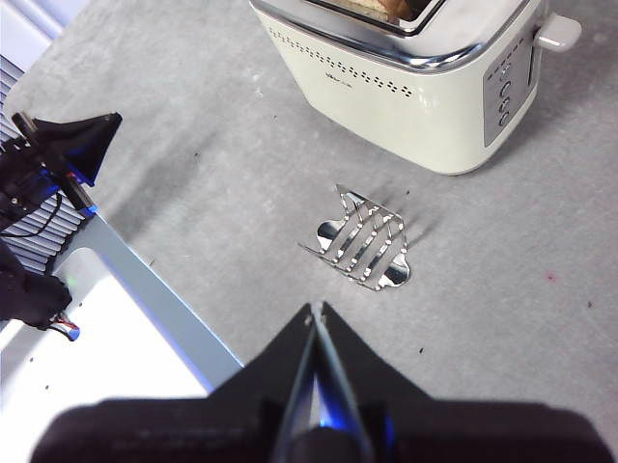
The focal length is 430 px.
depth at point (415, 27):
31 cm
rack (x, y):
(364, 241)
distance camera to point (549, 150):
43 cm
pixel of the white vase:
no white vase visible
